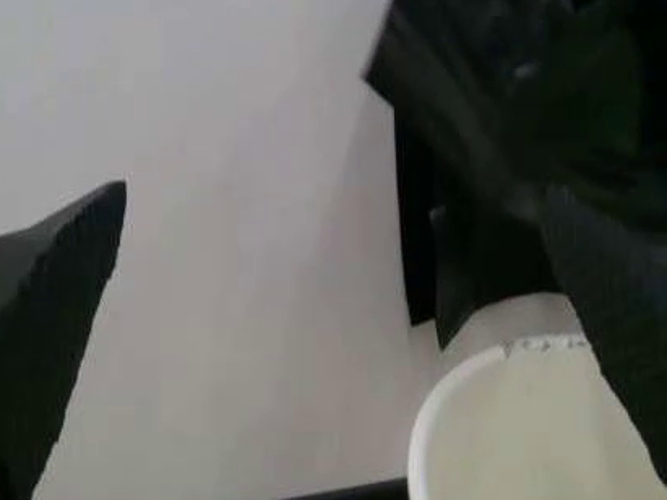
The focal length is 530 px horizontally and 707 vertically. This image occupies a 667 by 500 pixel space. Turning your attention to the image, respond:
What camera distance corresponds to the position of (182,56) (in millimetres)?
500

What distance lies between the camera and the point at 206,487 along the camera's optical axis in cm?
61.3

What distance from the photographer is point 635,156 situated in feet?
1.720

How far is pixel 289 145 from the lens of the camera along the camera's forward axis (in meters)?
0.538

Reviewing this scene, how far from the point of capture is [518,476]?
1.374 feet

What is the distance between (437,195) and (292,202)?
0.486ft

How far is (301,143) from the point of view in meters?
0.539

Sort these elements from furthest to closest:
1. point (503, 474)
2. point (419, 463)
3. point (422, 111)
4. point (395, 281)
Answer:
point (395, 281) → point (422, 111) → point (503, 474) → point (419, 463)

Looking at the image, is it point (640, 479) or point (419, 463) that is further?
point (640, 479)

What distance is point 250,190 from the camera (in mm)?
542

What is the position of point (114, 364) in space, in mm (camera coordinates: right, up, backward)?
(-239, -94, -561)

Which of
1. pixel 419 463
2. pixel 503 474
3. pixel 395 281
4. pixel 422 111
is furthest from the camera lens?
pixel 395 281

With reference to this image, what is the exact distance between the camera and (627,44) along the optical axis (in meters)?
0.499

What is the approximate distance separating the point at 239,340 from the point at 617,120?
1.359 feet

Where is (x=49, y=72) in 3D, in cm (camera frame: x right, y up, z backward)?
(-27.8, 13.0, -48.2)

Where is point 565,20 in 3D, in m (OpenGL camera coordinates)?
(0.211, 0.157, -0.484)

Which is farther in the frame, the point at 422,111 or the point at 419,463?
the point at 422,111

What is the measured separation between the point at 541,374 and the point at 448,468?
10.2cm

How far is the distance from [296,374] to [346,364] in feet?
0.189

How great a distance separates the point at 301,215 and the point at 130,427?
264 mm

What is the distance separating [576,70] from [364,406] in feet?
1.132

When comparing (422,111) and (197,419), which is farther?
(197,419)

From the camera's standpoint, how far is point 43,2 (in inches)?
18.38
